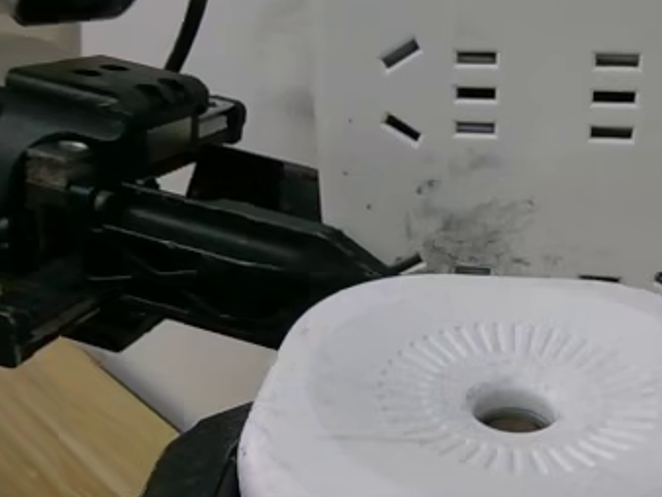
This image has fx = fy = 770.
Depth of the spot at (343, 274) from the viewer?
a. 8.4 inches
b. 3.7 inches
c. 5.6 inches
c. 5.6 inches
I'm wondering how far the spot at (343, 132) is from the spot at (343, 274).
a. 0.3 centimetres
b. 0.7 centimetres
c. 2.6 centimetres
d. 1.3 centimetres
c. 2.6 centimetres
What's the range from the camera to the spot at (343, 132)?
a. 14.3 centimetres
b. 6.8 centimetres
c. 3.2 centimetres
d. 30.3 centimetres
a. 14.3 centimetres
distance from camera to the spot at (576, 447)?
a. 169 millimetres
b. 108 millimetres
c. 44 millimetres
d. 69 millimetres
d. 69 millimetres
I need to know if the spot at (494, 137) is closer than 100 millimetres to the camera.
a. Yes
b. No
b. No
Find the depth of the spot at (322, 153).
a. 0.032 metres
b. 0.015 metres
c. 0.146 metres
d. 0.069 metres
c. 0.146 metres
